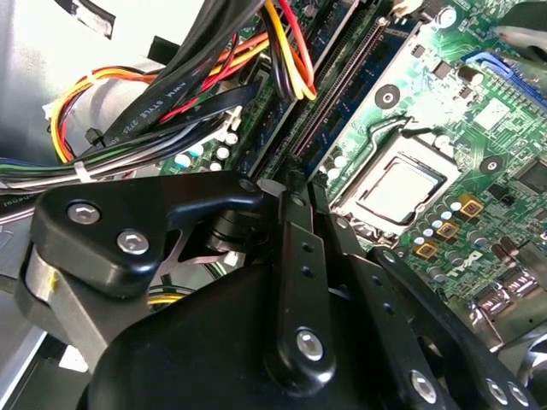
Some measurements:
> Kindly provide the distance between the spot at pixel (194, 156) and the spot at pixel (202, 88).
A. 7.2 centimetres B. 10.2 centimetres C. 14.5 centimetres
A
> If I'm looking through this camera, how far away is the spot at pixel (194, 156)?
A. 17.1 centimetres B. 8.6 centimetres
A
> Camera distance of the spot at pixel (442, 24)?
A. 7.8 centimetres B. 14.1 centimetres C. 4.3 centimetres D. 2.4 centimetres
B
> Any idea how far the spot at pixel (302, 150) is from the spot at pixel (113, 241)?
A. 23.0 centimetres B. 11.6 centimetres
B
